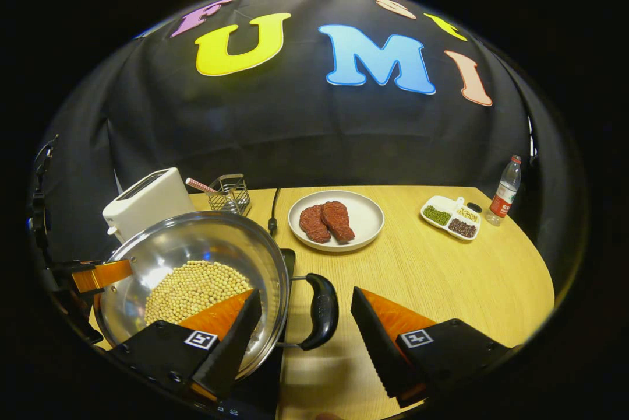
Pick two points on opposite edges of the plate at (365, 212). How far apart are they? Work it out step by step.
Actual span ≈ 20.3 cm
Edges: (288, 221), (384, 221)
Span in the image = 384 - 288 = 96 px
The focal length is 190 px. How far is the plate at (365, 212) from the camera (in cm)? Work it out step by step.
Depth = focal length · actual span / span in the image = 190 · 20.3 / 96 = 40.2 cm
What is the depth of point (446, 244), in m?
0.310
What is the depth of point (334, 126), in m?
0.473
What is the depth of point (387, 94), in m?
0.397
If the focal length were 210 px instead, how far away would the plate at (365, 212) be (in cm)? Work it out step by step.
Depth = focal length · actual span / span in the image = 210 · 20.3 / 96 = 44.4 cm
